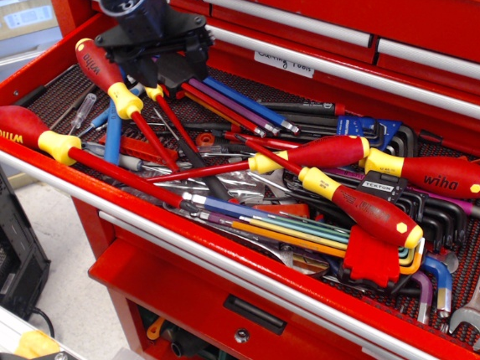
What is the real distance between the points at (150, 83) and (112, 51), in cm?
4.7
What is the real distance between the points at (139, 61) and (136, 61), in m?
0.012
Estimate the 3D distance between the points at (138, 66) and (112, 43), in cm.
3.4
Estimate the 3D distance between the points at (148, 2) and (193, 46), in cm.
5.2
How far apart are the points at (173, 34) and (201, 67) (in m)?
0.045
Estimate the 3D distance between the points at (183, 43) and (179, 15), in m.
0.024
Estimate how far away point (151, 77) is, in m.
0.495
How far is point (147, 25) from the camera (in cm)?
41.8
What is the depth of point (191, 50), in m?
0.444
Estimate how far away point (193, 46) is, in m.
0.441
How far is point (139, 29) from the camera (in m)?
0.423
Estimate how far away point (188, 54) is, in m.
0.448
